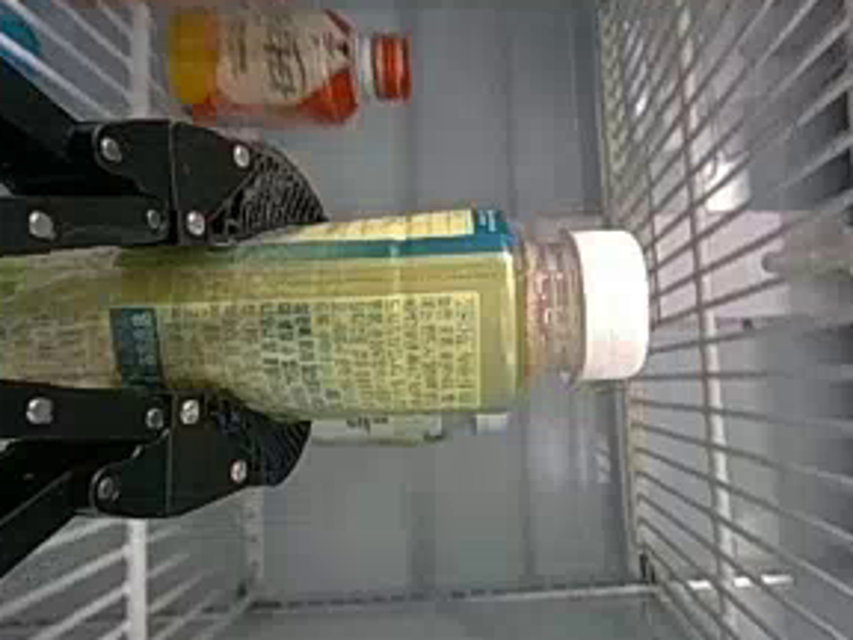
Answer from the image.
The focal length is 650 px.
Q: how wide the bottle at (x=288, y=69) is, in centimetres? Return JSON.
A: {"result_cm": 5.8}
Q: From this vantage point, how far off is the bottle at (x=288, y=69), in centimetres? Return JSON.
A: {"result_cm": 34.4}
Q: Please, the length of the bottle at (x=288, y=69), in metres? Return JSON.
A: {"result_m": 0.127}
